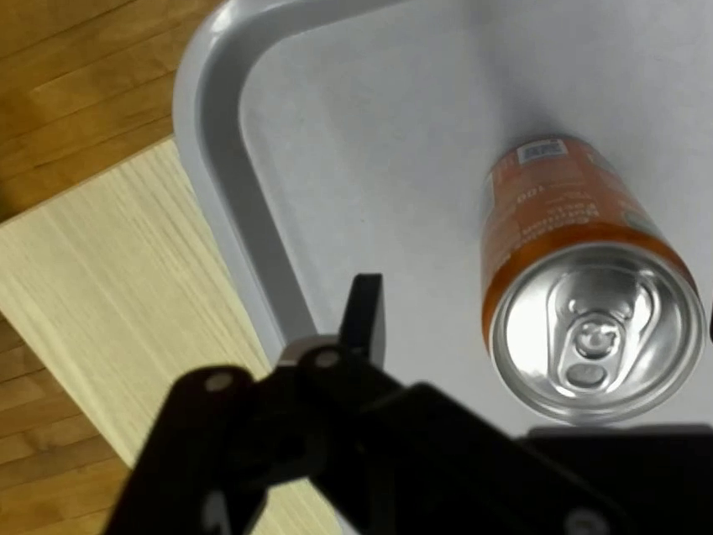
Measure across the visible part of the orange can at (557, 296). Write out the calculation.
True span ≈ 5.3 cm
Edge pixels: (488, 349), (653, 225)
Apparent span = sqrt((653 - 488)^2 + (349 - 225)^2) = 206 px
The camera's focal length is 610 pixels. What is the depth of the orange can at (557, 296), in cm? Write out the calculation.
Depth = focal length * true span / apparent span = 610 * 5.3 / 206 = 15.7 cm
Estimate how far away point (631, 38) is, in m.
0.227
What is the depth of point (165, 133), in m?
0.999
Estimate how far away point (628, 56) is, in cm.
22.9
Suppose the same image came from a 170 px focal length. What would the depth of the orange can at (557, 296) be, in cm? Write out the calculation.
Depth = focal length * true span / apparent span = 170 * 5.3 / 206 = 4.4 cm
